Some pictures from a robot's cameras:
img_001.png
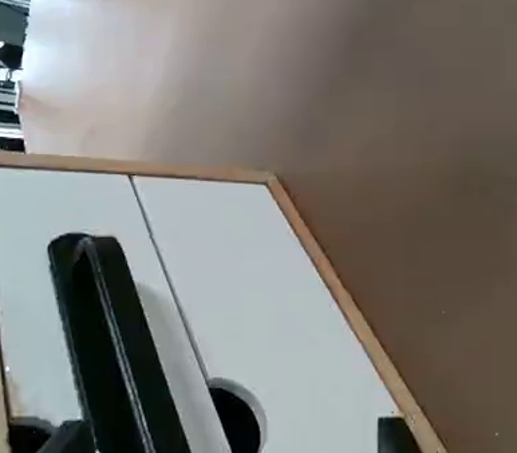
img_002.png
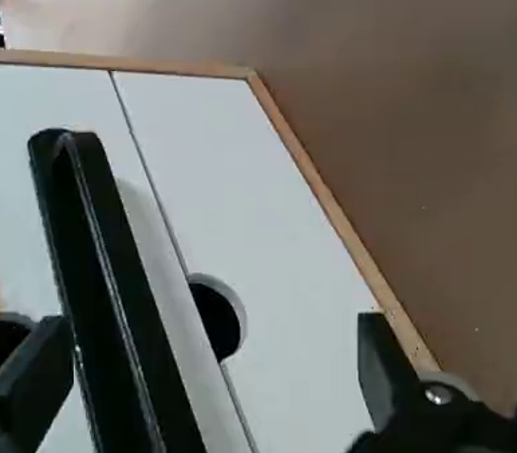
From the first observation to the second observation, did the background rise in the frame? yes
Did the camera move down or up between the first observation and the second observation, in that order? down
